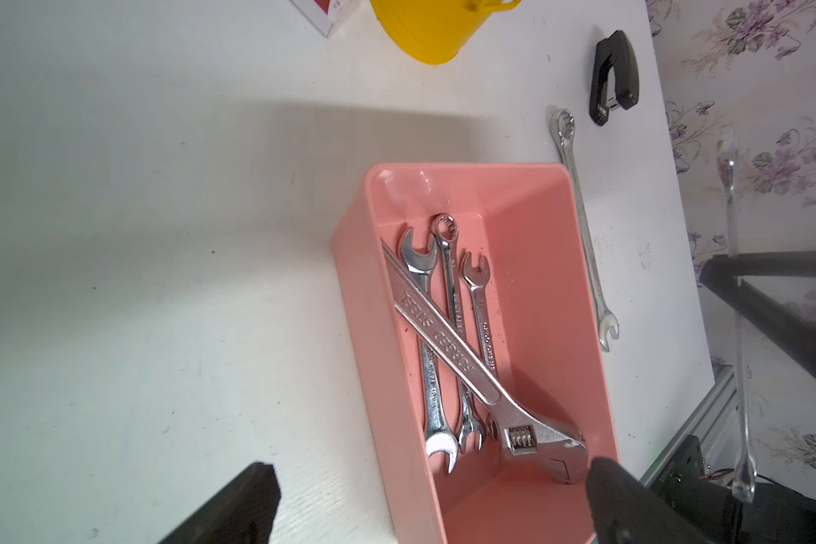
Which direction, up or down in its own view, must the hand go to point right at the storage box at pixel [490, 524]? down
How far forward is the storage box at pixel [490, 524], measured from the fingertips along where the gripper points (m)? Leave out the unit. 0.077
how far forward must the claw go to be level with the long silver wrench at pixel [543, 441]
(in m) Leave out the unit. 0.112
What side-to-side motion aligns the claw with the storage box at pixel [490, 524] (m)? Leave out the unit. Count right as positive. 0.039
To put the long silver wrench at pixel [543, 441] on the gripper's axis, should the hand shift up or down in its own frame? down
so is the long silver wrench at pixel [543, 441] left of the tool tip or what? No
